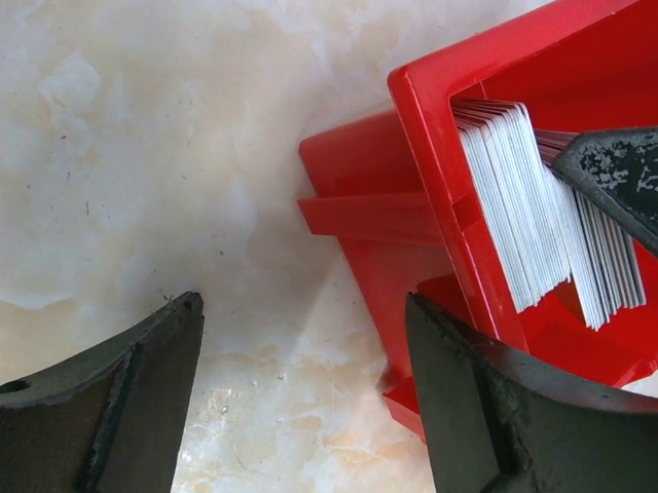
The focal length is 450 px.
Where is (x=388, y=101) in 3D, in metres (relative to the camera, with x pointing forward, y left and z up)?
(0.186, -0.024, 0.060)

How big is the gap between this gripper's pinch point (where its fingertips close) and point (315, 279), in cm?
2.6

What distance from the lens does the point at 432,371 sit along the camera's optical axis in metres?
0.120

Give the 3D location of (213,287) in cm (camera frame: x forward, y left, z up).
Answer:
(15.5, 4.1, -1.4)

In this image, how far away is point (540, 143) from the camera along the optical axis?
0.441ft

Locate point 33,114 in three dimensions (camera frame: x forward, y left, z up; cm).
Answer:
(12.5, 8.7, 3.9)

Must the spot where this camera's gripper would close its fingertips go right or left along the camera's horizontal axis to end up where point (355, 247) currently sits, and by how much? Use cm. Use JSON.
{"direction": "right", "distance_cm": 1.9}

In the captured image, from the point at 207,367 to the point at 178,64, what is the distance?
10.4 centimetres

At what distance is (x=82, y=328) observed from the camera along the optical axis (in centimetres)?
13.5

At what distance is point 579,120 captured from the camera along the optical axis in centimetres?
18.1

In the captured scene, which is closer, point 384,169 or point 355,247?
point 384,169

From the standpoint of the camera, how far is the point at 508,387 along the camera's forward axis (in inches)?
3.05

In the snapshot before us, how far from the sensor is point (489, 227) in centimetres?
11.5

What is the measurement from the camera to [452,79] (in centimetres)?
9.9

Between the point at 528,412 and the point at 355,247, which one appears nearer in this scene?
the point at 528,412

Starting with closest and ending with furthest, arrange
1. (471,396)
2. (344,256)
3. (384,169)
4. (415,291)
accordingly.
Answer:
(471,396)
(384,169)
(415,291)
(344,256)

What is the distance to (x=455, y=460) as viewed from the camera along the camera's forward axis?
0.103m

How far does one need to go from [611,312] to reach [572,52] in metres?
0.097

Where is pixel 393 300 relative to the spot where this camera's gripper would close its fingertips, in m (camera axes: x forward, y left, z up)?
(0.018, -0.033, -0.001)

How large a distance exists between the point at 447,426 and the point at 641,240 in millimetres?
69

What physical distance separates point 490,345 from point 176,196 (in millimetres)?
106

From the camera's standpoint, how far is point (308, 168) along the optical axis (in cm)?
16.6

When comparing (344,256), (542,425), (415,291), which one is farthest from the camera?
(344,256)

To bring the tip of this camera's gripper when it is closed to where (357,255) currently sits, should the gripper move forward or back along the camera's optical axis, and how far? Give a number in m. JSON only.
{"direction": "forward", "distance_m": 0.023}

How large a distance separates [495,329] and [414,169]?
0.148 ft

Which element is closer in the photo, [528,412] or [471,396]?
[528,412]

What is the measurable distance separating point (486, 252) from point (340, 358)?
0.305 ft
